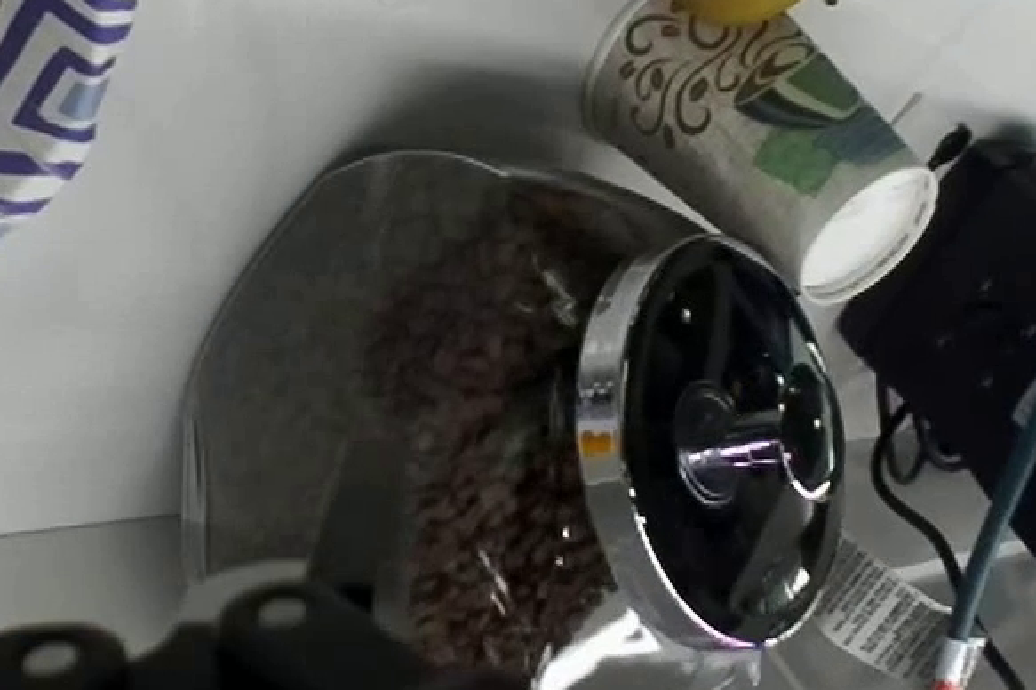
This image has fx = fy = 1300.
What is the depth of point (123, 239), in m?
0.421
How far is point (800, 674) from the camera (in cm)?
63.9
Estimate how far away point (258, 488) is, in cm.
43.2
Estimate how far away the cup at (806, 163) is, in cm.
46.4
